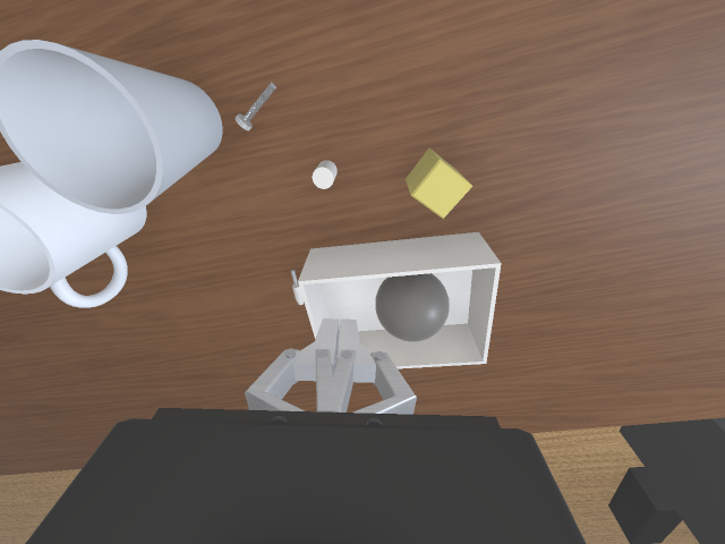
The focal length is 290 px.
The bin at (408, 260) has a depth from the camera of twenty-four centimetres.
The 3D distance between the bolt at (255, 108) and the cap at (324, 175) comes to seven centimetres.
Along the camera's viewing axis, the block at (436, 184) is twenty centimetres out.
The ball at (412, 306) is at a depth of twenty-three centimetres.
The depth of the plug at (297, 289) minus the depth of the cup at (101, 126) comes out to eleven centimetres.
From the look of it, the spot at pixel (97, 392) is forty-two centimetres from the camera.
